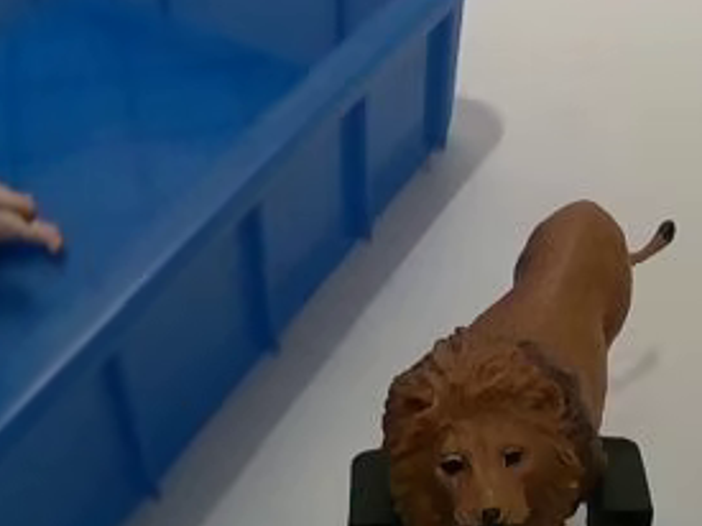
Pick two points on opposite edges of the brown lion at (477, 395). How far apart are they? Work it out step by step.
True size ≈ 3.1 cm
Edges: (405, 373), (595, 432)
Apparent size = sqrt((595 - 405)^2 + (432 - 373)^2) = 199 px
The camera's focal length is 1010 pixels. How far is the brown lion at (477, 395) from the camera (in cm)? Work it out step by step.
Distance = focal length * true size / apparent size = 1010 * 3.1 / 199 = 15.7 cm
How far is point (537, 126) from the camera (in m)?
0.34
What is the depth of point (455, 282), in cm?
28.6
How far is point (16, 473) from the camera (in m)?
0.18
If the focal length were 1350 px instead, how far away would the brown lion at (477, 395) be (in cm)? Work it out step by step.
Distance = focal length * true size / apparent size = 1350 * 3.1 / 199 = 21.0 cm
